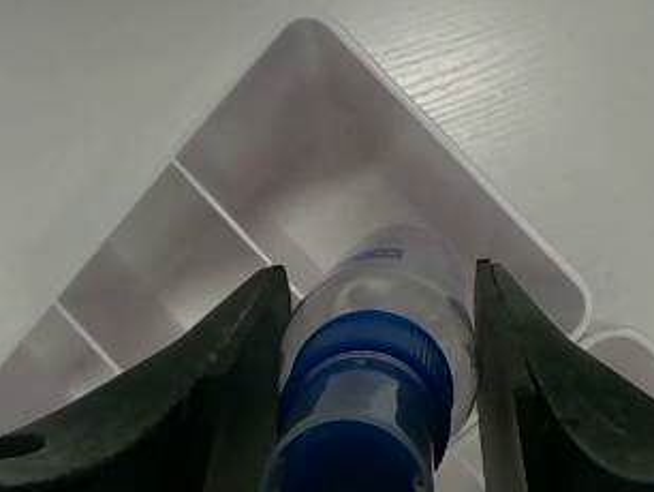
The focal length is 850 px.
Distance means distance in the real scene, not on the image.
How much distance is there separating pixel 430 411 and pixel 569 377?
2.3 cm

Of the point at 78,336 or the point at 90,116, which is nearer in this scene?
the point at 78,336

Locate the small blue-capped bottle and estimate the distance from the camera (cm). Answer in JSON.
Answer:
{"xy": [364, 396], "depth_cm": 10.1}

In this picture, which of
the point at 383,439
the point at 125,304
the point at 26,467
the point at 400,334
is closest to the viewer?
the point at 26,467

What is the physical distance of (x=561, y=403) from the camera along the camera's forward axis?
85 mm

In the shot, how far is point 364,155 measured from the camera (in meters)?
0.303

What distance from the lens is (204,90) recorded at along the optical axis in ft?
1.061

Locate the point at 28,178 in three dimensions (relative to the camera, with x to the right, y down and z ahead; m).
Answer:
(-0.110, -0.026, 0.325)

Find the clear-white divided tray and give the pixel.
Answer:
(227, 116)

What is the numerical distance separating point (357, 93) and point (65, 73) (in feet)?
0.551

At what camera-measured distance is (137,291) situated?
28.4 centimetres

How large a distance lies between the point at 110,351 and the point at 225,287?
83 millimetres

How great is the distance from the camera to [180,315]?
316 mm

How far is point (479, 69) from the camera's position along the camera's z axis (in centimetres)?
31.8

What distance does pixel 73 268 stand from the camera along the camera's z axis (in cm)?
32.4

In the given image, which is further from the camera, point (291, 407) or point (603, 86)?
point (603, 86)

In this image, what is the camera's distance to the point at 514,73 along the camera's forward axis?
0.317 meters

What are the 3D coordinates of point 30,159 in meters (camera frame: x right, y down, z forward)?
(-0.110, -0.033, 0.325)

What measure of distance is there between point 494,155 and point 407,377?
0.219m
